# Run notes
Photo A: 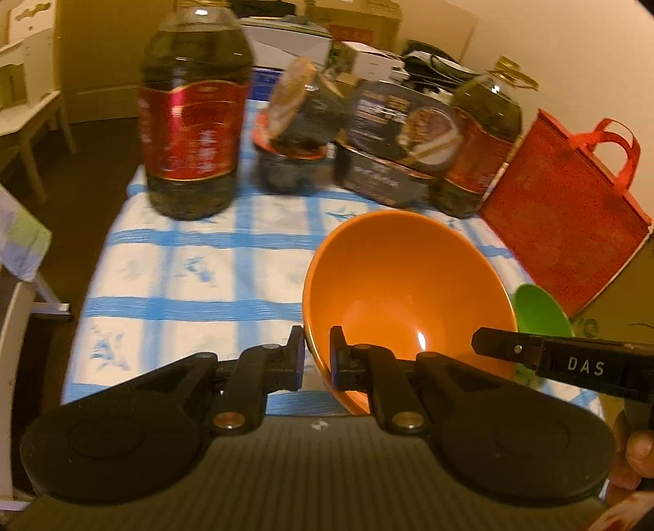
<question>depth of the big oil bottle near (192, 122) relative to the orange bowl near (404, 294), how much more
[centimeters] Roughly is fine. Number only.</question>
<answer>10</answer>
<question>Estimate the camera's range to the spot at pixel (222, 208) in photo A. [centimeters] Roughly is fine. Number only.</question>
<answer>46</answer>
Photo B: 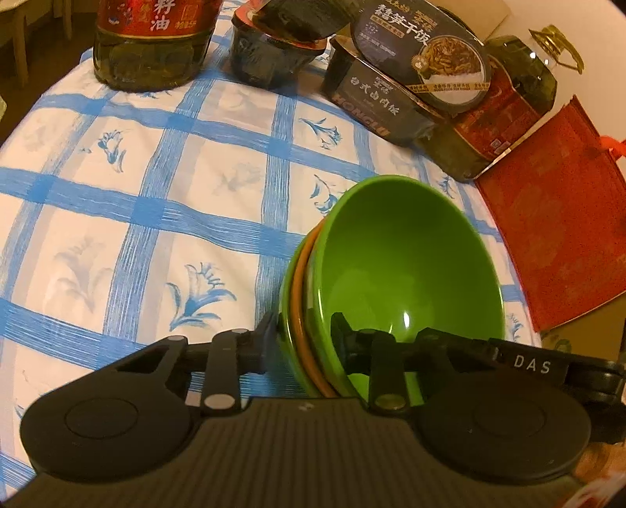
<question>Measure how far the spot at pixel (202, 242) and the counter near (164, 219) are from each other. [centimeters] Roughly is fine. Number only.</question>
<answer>4</answer>
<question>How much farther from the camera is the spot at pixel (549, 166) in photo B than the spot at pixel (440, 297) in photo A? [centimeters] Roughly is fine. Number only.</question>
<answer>14</answer>
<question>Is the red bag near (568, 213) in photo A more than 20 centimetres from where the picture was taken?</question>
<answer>yep</answer>
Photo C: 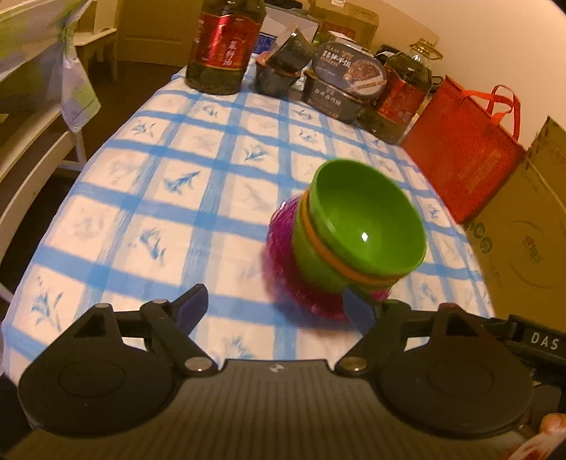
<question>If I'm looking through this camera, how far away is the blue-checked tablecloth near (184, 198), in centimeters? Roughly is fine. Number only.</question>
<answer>36</answer>
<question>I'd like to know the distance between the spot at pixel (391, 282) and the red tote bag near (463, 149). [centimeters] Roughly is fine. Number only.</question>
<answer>55</answer>
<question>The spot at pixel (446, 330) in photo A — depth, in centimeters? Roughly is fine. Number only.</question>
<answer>21</answer>
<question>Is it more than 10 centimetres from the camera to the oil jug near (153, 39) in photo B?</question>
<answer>yep</answer>
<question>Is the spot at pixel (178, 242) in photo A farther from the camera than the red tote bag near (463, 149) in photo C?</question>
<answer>nope</answer>
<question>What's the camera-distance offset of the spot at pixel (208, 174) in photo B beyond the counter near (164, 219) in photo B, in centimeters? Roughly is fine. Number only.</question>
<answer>4</answer>
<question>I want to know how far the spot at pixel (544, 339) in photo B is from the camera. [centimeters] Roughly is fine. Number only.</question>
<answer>40</answer>
